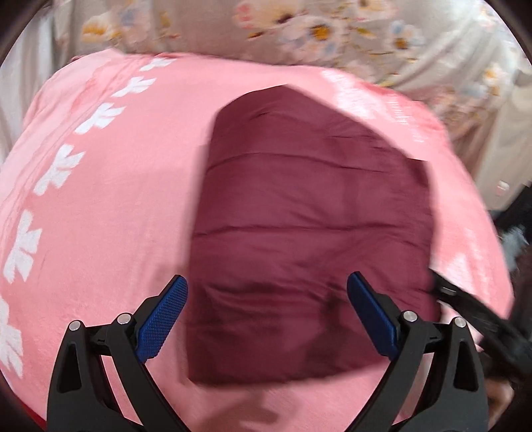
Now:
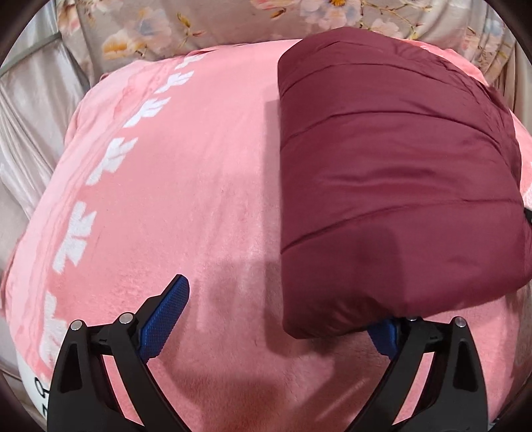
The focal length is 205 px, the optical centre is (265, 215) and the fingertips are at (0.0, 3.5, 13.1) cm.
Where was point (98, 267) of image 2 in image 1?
[45, 288]
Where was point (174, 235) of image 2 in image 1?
[106, 278]
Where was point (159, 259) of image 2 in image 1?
[95, 298]
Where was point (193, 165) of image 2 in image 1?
[127, 206]
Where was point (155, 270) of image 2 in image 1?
[92, 306]
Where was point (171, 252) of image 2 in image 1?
[104, 294]
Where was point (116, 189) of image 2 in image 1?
[60, 209]
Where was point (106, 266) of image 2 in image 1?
[51, 290]
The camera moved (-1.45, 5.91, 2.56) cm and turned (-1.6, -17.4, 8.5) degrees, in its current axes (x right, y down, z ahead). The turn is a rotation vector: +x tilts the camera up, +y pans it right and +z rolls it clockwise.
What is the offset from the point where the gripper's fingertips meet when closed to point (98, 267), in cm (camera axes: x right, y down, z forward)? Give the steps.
In image 1: (45, 288)
Lens distortion: too large to triangulate
Depth by eye ≈ 16.0 cm
Right of the camera ≈ -18.0 cm
Down from the camera ≈ 5.6 cm
Offset = (right, down, depth) - fingertips = (-18.0, 5.6, 16.0) - (0.0, 3.5, 13.1) = (-18.0, 2.1, 2.9) cm
Is that point where the fingertips would close? no
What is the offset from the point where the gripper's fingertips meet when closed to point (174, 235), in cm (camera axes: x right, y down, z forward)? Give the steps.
In image 1: (106, 278)
Lens distortion: too large to triangulate
Depth by eye ≈ 16.4 cm
Right of the camera ≈ -7.9 cm
Down from the camera ≈ 1.7 cm
Offset = (right, down, depth) - fingertips = (-7.9, 1.7, 16.4) - (0.0, 3.5, 13.1) = (-7.9, -1.8, 3.3) cm
Is that point where the fingertips would close? no
